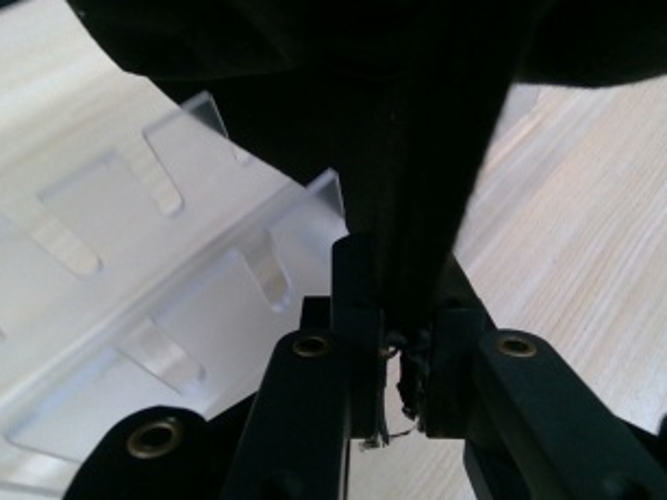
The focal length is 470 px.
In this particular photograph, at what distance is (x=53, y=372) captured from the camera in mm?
186

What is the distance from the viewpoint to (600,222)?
0.688ft

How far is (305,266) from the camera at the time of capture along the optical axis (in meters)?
0.160

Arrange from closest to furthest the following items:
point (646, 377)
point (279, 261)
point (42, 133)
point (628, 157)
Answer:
point (279, 261) → point (646, 377) → point (628, 157) → point (42, 133)

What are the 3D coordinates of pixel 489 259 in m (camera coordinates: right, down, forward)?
(0.068, 0.004, 0.204)

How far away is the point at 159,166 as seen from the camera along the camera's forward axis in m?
0.176

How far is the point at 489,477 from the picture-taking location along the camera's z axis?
0.225 feet

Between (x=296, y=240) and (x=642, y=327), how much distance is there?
0.140m

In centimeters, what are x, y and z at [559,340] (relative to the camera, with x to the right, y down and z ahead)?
(8.7, 3.5, 17.9)

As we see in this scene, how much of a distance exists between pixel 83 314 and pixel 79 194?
0.173 ft

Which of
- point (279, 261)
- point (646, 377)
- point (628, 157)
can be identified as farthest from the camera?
point (628, 157)

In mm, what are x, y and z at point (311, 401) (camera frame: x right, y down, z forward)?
(-3, 19, 61)

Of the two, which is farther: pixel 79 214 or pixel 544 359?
pixel 79 214

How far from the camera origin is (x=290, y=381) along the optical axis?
6.5cm

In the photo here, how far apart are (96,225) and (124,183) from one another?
0.70 inches

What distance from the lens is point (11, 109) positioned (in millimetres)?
295

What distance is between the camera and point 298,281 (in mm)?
162

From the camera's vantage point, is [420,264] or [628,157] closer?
[420,264]

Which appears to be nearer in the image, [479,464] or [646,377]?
[479,464]

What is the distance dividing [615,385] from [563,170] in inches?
4.31

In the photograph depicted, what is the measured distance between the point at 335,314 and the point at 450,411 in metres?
0.026

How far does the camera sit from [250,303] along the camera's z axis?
150 mm

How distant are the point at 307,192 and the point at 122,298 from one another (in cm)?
11.0
